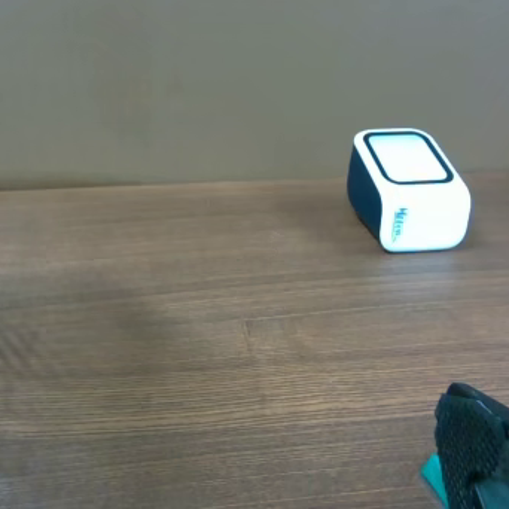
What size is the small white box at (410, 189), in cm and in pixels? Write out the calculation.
Physical size ≈ 12.0 cm
Edges: (347, 189), (468, 189)
Size in the image = 468 - 347 = 121 px
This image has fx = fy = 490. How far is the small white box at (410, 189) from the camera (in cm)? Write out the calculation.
Depth = focal length × physical size / size in the image = 490 × 12.0 / 121 = 48.6 cm
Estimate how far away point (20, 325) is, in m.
0.385
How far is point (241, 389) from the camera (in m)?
0.324
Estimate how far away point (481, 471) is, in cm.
7.6
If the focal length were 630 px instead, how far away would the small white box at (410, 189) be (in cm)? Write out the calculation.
Depth = focal length × physical size / size in the image = 630 × 12.0 / 121 = 62.5 cm
